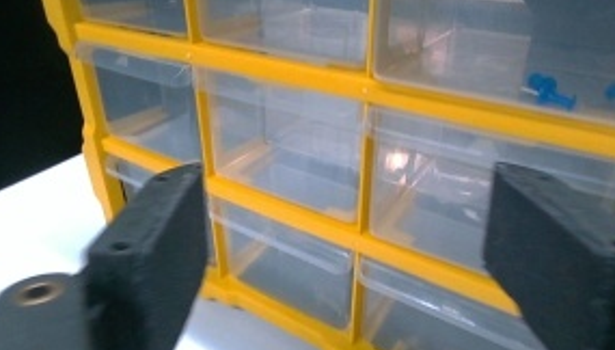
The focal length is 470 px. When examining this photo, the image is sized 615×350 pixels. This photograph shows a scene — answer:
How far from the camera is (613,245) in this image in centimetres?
7.2

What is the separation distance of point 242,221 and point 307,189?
0.197 feet

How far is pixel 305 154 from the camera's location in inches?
10.96

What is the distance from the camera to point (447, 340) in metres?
0.28

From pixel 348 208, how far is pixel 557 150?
0.12 meters

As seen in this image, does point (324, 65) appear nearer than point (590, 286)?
No

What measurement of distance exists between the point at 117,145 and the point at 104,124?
0.02 meters

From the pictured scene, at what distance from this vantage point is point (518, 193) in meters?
0.09

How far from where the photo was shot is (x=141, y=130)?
1.190ft

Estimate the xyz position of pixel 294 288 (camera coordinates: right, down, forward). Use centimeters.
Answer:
(-0.9, 8.2, 34.1)

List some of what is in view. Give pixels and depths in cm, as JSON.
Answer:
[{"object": "organizer", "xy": [283, 132], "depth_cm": 28.1}]

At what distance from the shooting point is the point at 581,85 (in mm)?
177

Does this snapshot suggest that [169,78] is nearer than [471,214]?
No

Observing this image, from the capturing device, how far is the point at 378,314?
0.982ft

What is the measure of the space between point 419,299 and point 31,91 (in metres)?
1.45

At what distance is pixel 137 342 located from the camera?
7.1 centimetres

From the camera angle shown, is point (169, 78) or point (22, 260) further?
point (22, 260)

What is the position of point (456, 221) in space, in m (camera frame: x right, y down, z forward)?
(0.076, 0.024, 0.239)
